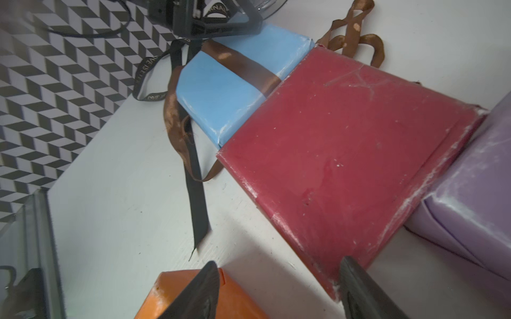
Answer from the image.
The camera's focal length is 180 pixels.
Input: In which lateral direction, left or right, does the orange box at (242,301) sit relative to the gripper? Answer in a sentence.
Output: To line up with the orange box at (242,301), the gripper must shift left.
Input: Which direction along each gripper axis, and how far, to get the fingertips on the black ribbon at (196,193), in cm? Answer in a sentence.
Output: The TCP reaches the black ribbon at (196,193) after a tool-frame translation of 10.3 cm left, 5.8 cm down and 14.6 cm forward.
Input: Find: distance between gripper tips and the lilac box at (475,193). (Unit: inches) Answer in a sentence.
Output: The distance separating the lilac box at (475,193) from the fingertips is 4.3 in.
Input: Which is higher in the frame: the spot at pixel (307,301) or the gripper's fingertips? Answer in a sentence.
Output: In the frame, the gripper's fingertips appear higher than the spot at pixel (307,301).
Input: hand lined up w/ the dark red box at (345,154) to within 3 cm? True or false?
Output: False.
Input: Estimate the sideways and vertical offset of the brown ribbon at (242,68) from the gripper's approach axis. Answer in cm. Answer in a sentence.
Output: To center the brown ribbon at (242,68) on the tool axis, the gripper moves 3.0 cm left and 8.9 cm up.
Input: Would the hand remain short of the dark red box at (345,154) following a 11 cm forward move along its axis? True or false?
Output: False.
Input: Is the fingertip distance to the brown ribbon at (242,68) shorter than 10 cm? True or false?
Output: False.
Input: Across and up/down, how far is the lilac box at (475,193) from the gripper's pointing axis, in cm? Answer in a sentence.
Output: To center the lilac box at (475,193) on the tool axis, the gripper moves 10.1 cm right and 3.6 cm up.
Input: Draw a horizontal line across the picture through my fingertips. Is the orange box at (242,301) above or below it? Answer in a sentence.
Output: In the picture, the orange box at (242,301) is below the fingertips.
